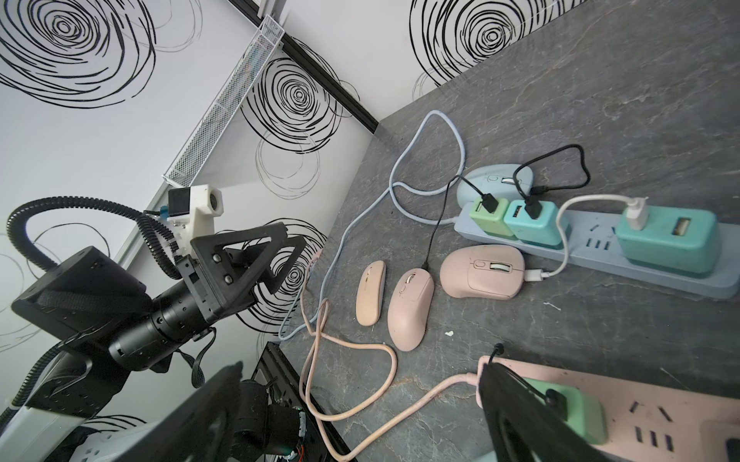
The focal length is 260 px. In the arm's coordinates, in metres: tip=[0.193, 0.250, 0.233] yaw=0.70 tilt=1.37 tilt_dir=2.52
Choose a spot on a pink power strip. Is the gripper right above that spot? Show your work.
Pink power strip: at (664, 424)
Going straight down, the gripper lands at: (595, 448)
Offset right in the picture ≈ 0.048 m
Offset up in the picture ≈ 0.004 m
Picture right, in the arm's axes = (cos(yaw), sin(yaw)) = (cos(0.70), sin(0.70)) = (0.765, 0.644)
Picture up, in the arm's axes = (-sin(yaw), cos(yaw)) = (-0.644, 0.765)
Move = offset right · picture right + offset up · picture up = 0.048 · (0.765, 0.644) + 0.004 · (-0.644, 0.765) = (0.034, 0.034) m
Goal = tip + move = (0.193, 0.250) + (0.034, 0.034) = (0.227, 0.284) m
Length of the move = √(0.034² + 0.034²) = 0.048 m
Lined up (within 0.02 m)? 0.048 ≥ 0.02, so no
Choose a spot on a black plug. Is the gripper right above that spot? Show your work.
Black plug: at (489, 201)
Going straight down, the gripper lands at: (595, 448)
Offset right in the picture ≈ 0.032 m (as if seen from straight overhead; perspective puts the point's pixel left of the landing spot)
Offset up in the picture ≈ 0.173 m
Picture right, in the arm's axes = (cos(yaw), sin(yaw)) = (cos(0.70), sin(0.70)) = (0.765, 0.644)
Picture up, in the arm's axes = (-sin(yaw), cos(yaw)) = (-0.644, 0.765)
Move = offset right · picture right + offset up · picture up = 0.032 · (0.765, 0.644) + 0.173 · (-0.644, 0.765) = (-0.087, 0.153) m
Goal = tip + move = (0.193, 0.250) + (-0.087, 0.153) = (0.106, 0.403) m
Length of the move = √((-0.087)² + 0.153²) = 0.176 m
Lined up (within 0.02 m)? 0.176 ≥ 0.02, so no
